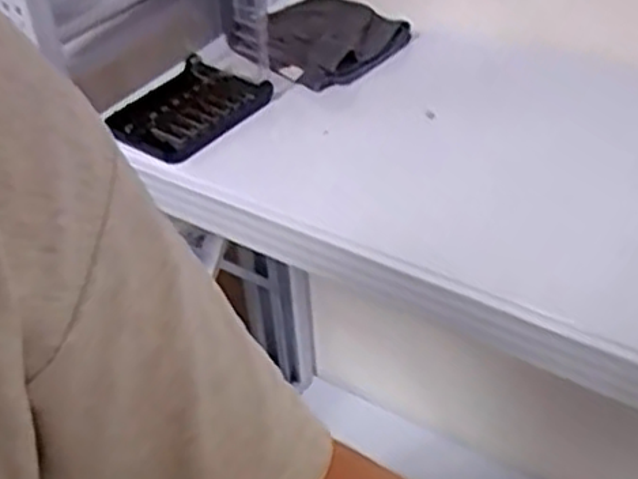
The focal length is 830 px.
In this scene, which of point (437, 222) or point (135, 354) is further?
point (437, 222)

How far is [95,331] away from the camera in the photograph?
0.312 m

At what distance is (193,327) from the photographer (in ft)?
1.148

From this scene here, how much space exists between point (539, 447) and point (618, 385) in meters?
0.770

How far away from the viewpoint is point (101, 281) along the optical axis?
0.309 m

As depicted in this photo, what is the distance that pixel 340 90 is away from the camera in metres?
0.945

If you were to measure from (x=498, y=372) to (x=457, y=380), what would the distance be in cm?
7.9

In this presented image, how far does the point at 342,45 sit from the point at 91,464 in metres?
0.690

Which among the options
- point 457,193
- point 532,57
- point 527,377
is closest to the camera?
point 532,57

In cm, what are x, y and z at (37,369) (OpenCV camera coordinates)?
(-10.1, 4.7, 30.0)

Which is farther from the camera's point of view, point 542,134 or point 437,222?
point 437,222

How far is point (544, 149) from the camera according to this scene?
1041 mm

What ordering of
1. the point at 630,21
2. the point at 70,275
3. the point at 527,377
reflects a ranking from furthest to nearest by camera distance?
1. the point at 527,377
2. the point at 630,21
3. the point at 70,275

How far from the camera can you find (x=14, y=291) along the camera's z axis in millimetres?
272

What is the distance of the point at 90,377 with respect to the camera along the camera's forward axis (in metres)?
0.318

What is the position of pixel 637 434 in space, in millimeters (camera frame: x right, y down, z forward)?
(469, 287, 1221)

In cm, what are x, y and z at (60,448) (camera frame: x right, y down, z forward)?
(-10.3, 8.3, 33.3)

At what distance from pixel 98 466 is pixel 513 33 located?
30.13 inches

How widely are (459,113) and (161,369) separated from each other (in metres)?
0.814

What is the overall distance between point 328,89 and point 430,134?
0.223m

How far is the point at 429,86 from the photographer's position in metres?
1.090

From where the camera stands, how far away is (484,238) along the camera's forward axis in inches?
44.70

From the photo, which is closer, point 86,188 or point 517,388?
point 86,188
